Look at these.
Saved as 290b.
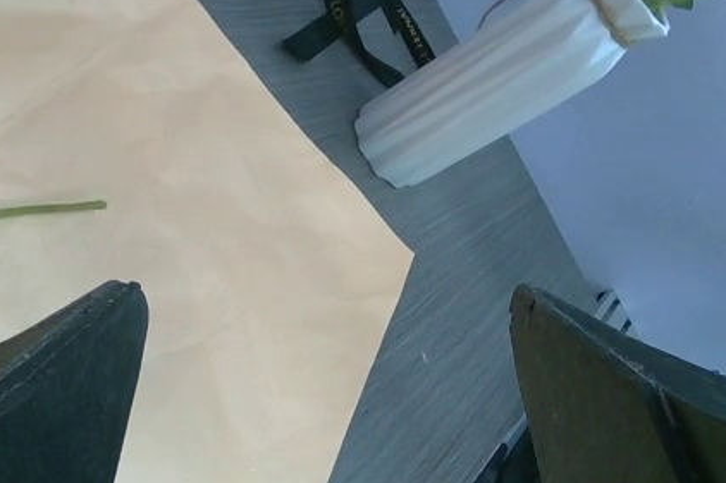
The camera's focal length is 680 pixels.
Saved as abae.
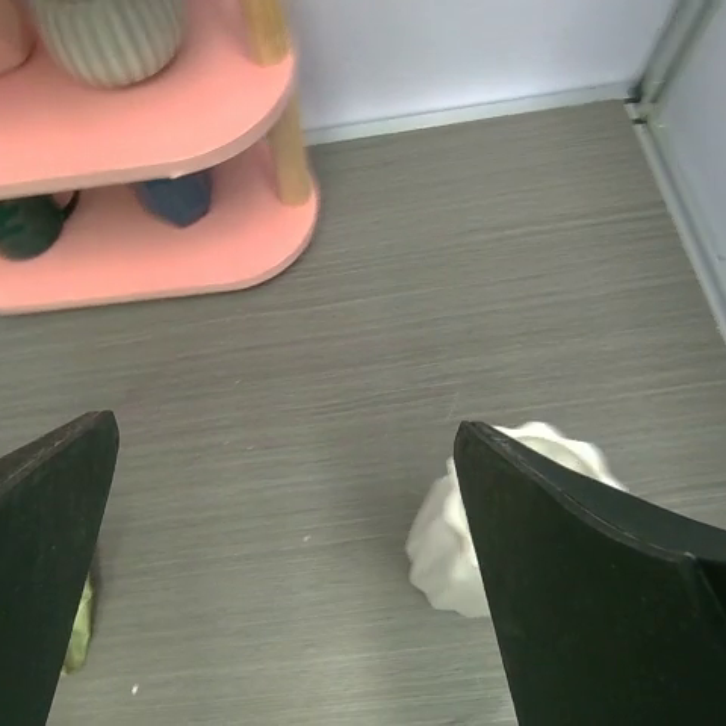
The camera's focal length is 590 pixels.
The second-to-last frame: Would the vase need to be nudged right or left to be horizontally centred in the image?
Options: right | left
left

